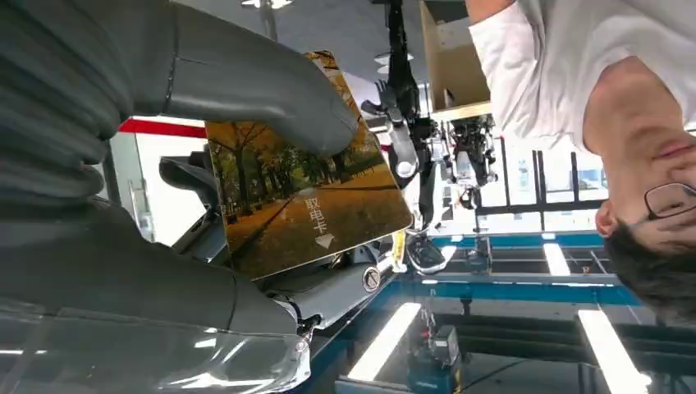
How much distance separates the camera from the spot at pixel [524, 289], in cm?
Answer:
408.4 cm.
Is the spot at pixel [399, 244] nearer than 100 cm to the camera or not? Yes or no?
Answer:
No.
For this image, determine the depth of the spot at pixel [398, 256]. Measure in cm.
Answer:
215.8 cm.
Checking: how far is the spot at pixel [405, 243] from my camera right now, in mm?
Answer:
2137 mm.
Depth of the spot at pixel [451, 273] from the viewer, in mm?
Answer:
4518 mm.
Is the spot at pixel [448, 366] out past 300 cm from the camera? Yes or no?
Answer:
No.
